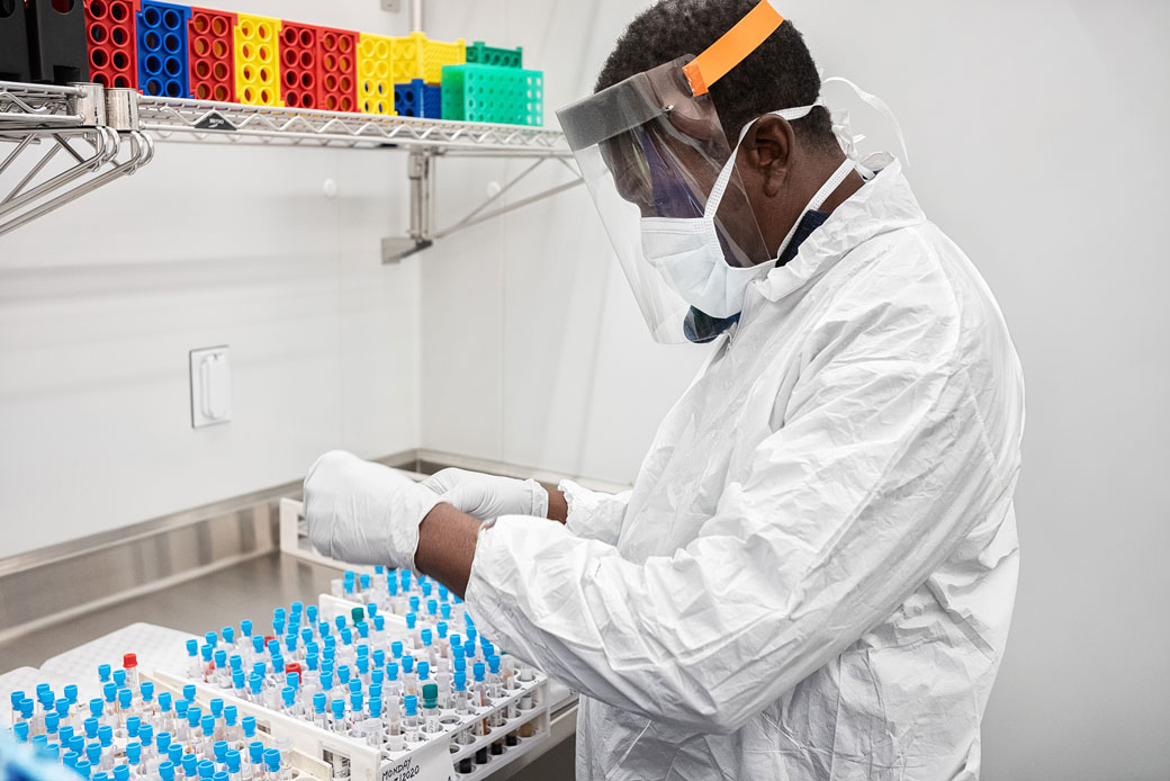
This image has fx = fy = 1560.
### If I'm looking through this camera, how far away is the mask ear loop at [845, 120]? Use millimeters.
Close to 1560 millimeters.

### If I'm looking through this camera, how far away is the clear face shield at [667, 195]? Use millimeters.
Close to 1493 millimeters.

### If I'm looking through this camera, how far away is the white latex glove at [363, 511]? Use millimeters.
Close to 1496 millimeters.

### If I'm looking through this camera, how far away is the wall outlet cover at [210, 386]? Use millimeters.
Close to 2168 millimeters.

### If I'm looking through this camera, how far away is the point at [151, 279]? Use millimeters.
Close to 2069 millimeters.

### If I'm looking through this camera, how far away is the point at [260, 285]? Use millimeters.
Close to 2253 millimeters.

